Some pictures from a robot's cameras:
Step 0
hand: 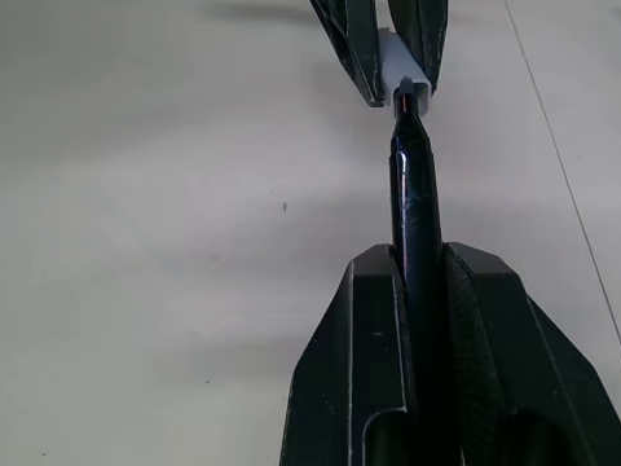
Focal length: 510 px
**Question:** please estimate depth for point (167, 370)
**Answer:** 0.169 metres

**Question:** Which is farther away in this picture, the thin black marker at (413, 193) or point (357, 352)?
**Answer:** The thin black marker at (413, 193)

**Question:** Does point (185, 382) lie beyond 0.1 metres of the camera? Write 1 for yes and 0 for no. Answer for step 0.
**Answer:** 1

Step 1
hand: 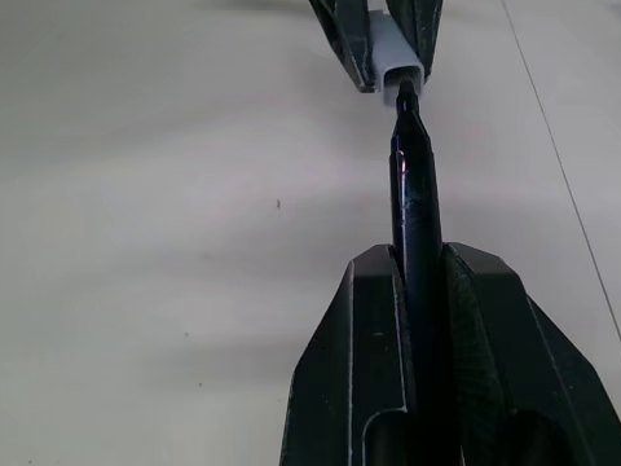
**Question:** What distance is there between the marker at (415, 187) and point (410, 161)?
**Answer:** 0.006 metres

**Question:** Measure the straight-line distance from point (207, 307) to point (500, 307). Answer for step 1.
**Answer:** 0.129 metres

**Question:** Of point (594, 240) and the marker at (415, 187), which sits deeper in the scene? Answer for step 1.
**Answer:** Point (594, 240)

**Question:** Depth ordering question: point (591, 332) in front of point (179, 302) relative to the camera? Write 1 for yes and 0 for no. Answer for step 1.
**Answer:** 0

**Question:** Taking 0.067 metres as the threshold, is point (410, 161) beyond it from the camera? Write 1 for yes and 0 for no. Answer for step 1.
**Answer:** 1

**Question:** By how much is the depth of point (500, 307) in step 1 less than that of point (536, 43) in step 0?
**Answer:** 0.249 metres

